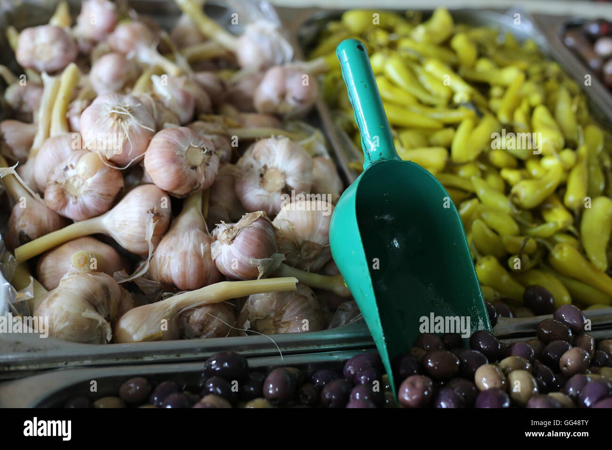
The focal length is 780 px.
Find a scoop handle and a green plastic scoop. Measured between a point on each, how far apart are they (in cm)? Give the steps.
Scoop handle: pixel (365, 101), depth ≈ 53.9 cm
Green plastic scoop: pixel (400, 235), depth ≈ 55.1 cm
Gap across the image ≈ 9.6 cm
Depth gap = 55.1 − 53.9 = 1.2 cm
Straight-line distance = √(gap across the image² + depth gap²) = √(9.6² + 1.2²) = 9.7 cm
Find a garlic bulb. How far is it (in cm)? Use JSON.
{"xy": [185, 251], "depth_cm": 54.0}
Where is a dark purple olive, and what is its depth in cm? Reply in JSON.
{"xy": [226, 366], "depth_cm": 48.0}
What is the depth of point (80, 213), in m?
0.564
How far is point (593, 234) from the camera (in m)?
0.692
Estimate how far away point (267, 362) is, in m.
0.509
